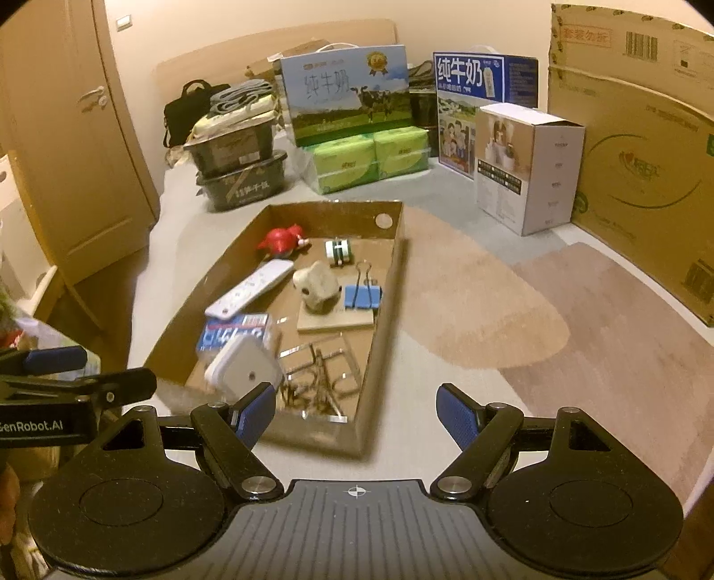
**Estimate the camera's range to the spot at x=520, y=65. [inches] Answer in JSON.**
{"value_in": 16.0}

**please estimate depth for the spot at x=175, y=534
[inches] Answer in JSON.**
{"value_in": 1.6}

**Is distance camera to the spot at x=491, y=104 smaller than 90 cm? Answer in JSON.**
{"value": true}

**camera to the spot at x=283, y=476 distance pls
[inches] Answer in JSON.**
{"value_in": 9.9}

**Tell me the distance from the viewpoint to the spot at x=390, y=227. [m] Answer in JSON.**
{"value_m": 0.477}

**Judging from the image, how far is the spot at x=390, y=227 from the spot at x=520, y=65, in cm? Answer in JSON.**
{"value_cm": 38.4}

